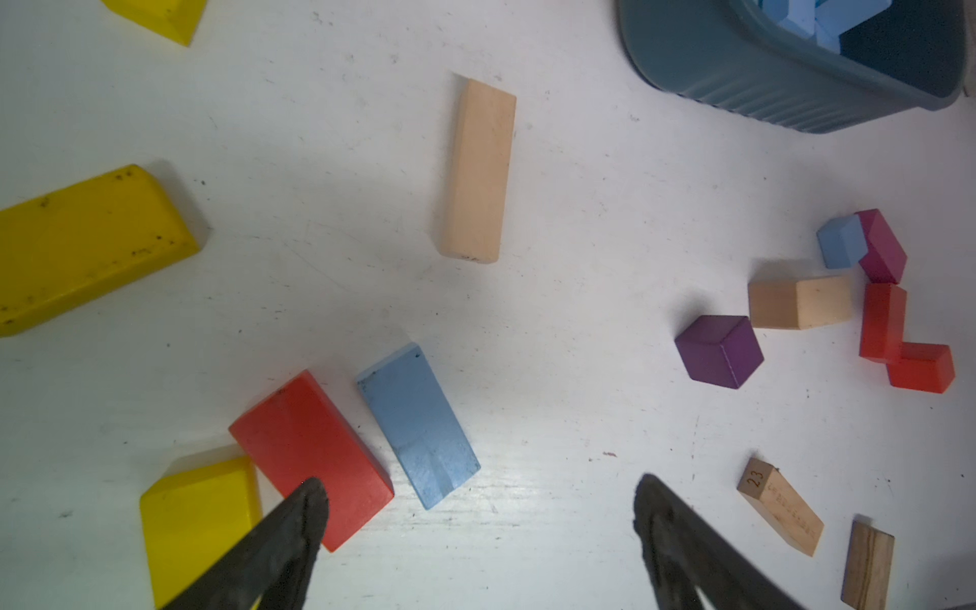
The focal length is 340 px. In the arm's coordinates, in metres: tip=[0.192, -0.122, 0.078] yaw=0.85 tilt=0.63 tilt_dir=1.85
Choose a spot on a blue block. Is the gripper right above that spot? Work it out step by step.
Blue block: at (398, 386)
Where the gripper would land: (436, 433)
Offset right in the image ≈ -0.016 m
Offset up in the image ≈ 0.019 m
Image right, in the arm's axes = (cos(yaw), sin(yaw)) = (cos(0.85), sin(0.85)) = (0.660, 0.751)
Image up, in the arm's axes = (-sin(yaw), cos(yaw)) = (-0.751, 0.660)
Move = offset right * image right + offset up * image up = -0.016 * (0.660, 0.751) + 0.019 * (-0.751, 0.660) = (-0.025, 0.001) m
Target = tip + move = (0.192, -0.122) + (-0.025, 0.001) = (0.167, -0.121) m
Length of the move = sqrt((-0.025)^2 + 0.001^2) = 0.025 m
Lined up (within 0.02 m)? 0.025 >= 0.02, so no
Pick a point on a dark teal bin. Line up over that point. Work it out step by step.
Dark teal bin: at (709, 49)
Where the gripper would land: (436, 433)
Offset right in the image ≈ 0.131 m
Offset up in the image ≈ 0.170 m
Image right, in the arm's axes = (cos(yaw), sin(yaw)) = (cos(0.85), sin(0.85)) = (0.660, 0.751)
Image up, in the arm's axes = (-sin(yaw), cos(yaw)) = (-0.751, 0.660)
Move = offset right * image right + offset up * image up = 0.131 * (0.660, 0.751) + 0.170 * (-0.751, 0.660) = (-0.041, 0.211) m
Target = tip + move = (0.192, -0.122) + (-0.041, 0.211) = (0.151, 0.089) m
Length of the move = sqrt((-0.041)^2 + 0.211^2) = 0.215 m
Lined up already (within 0.02 m)? 0.215 >= 0.02, so no
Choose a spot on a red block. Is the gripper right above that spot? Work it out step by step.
Red block: at (300, 441)
Where the gripper would land: (436, 433)
Offset right in the image ≈ -0.052 m
Offset up in the image ≈ 0.003 m
Image right, in the arm's axes = (cos(yaw), sin(yaw)) = (cos(0.85), sin(0.85)) = (0.660, 0.751)
Image up, in the arm's axes = (-sin(yaw), cos(yaw)) = (-0.751, 0.660)
Move = offset right * image right + offset up * image up = -0.052 * (0.660, 0.751) + 0.003 * (-0.751, 0.660) = (-0.037, -0.037) m
Target = tip + move = (0.192, -0.122) + (-0.037, -0.037) = (0.155, -0.159) m
Length of the move = sqrt((-0.037)^2 + (-0.037)^2) = 0.052 m
Lined up (within 0.02 m)? 0.052 >= 0.02, so no
